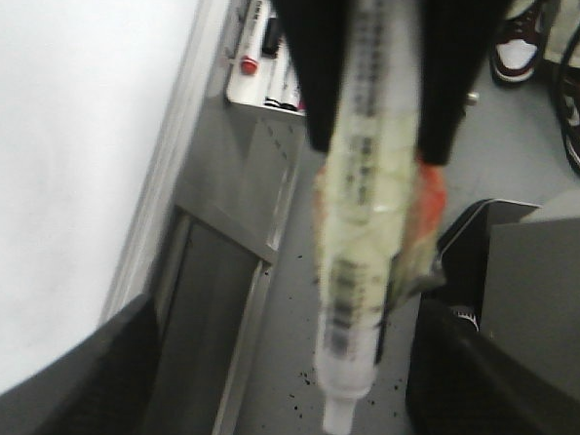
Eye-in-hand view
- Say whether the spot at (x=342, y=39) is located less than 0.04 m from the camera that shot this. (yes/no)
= No
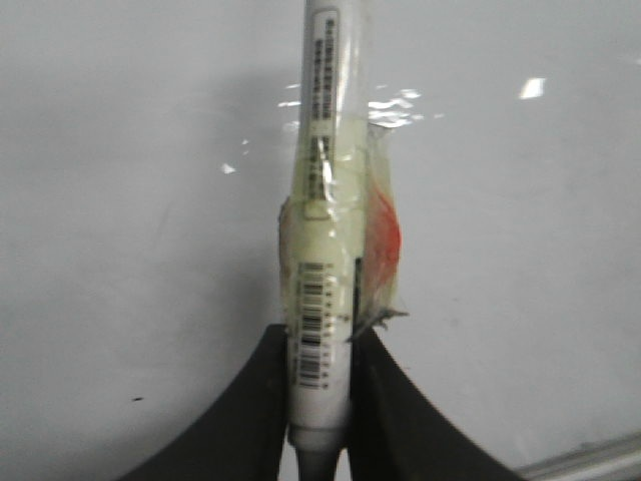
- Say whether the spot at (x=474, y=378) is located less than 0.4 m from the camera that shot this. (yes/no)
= Yes
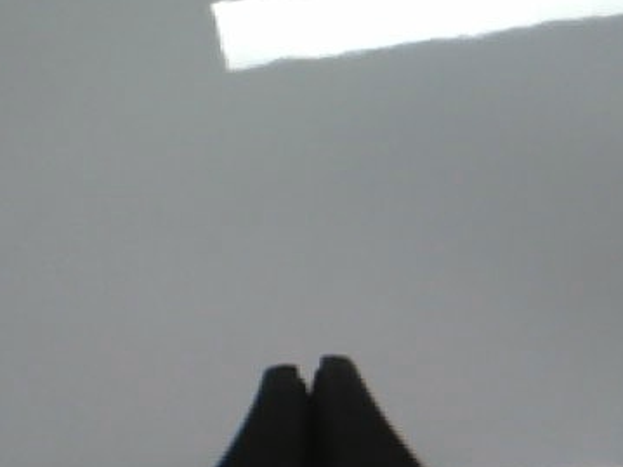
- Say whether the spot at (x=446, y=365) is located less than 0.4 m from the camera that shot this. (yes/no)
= Yes
